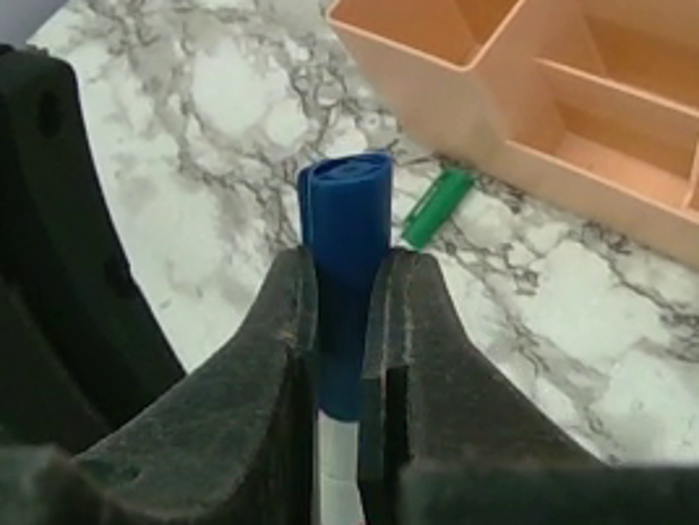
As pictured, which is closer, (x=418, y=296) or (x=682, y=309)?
(x=418, y=296)

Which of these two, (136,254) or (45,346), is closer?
(45,346)

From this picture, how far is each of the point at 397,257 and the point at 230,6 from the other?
0.502 meters

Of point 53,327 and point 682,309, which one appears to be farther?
point 682,309

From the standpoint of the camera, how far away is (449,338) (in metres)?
0.107

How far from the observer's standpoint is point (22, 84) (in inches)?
6.74

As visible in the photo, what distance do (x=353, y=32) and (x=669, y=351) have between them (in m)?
0.177

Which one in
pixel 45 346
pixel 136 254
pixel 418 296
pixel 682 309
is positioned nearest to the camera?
pixel 418 296

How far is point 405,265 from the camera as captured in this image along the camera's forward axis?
0.442 feet

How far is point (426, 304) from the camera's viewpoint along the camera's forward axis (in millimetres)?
119

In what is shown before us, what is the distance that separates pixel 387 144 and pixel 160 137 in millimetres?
148

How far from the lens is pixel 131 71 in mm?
620

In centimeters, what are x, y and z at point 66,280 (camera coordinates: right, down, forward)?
(-4.8, 0.3, 17.8)

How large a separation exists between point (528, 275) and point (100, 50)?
1.142 feet

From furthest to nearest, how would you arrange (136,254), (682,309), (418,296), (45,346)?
(136,254) > (682,309) > (45,346) > (418,296)

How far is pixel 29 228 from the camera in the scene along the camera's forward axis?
0.573 feet

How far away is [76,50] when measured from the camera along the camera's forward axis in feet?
2.160

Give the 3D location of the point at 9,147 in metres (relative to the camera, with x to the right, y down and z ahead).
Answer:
(-0.056, -0.019, 0.170)

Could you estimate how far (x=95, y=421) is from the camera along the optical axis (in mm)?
175

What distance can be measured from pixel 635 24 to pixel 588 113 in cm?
4.1

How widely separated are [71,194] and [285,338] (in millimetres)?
88

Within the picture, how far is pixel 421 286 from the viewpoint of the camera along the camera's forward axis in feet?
0.414

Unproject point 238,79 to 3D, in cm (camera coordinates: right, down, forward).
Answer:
(-6.2, -10.3, 57.2)
